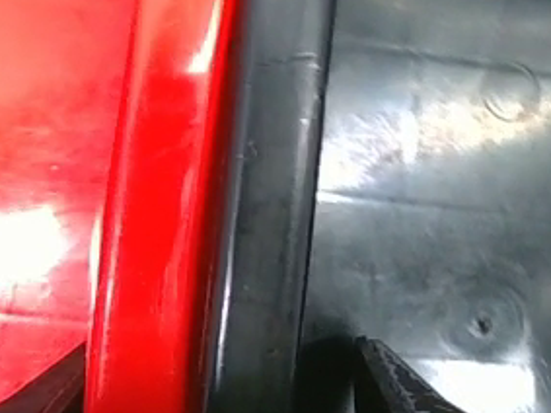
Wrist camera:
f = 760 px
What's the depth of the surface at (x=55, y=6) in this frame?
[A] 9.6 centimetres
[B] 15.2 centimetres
B
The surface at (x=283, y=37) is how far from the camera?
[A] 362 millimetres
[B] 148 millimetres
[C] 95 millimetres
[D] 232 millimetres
C
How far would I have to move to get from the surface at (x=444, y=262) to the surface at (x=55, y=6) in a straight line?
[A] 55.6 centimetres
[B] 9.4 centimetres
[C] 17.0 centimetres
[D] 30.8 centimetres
B
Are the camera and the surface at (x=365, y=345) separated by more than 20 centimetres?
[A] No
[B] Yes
A
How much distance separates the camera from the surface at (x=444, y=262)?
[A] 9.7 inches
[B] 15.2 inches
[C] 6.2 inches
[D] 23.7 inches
C
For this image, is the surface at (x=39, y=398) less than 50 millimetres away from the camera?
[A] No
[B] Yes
A
